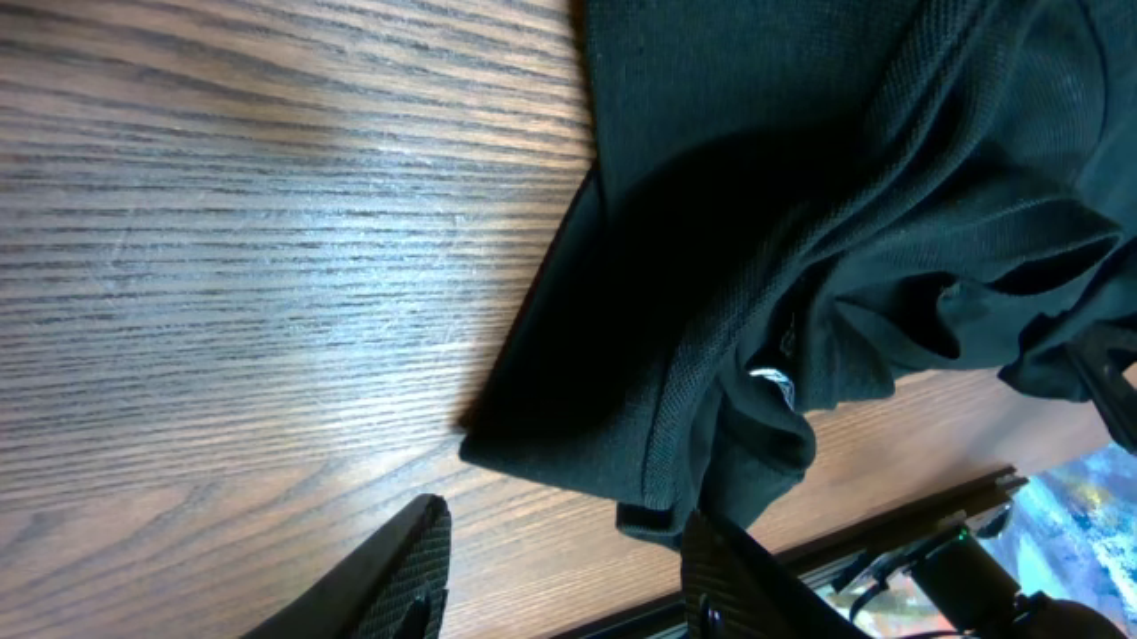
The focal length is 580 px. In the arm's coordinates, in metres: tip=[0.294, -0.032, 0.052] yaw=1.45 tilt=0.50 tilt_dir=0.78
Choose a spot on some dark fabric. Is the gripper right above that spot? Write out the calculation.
Dark fabric: pixel (890, 206)
Going straight down, the gripper lands at: (460, 289)
Offset right in the picture ~ 0.088 m
Offset up in the picture ~ 0.023 m
Picture right, in the arm's axes = (cos(yaw), sin(yaw)) = (cos(1.45), sin(1.45)) = (0.121, 0.993)
Picture up, in the arm's axes = (-sin(yaw), cos(yaw)) = (-0.993, 0.121)
Move = offset right * picture right + offset up * picture up = 0.088 * (0.121, 0.993) + 0.023 * (-0.993, 0.121) = (-0.012, 0.090) m
Target = tip + move = (0.294, -0.032) + (-0.012, 0.090) = (0.282, 0.058) m
Length of the move = sqrt((-0.012)**2 + 0.090**2) = 0.091 m
Lined up (within 0.02 m)? 0.091 >= 0.02, so no
